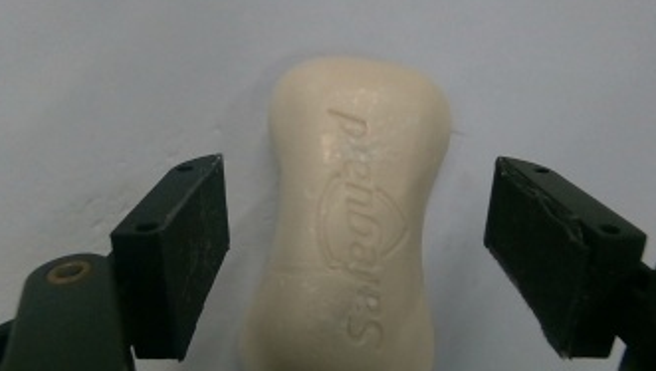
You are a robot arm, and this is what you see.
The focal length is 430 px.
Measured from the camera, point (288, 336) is 10.3 centimeters away.
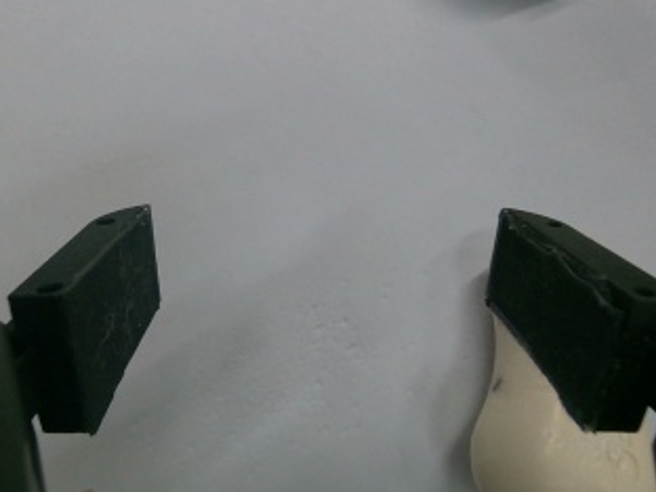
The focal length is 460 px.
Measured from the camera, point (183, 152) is 17.0 centimeters away.
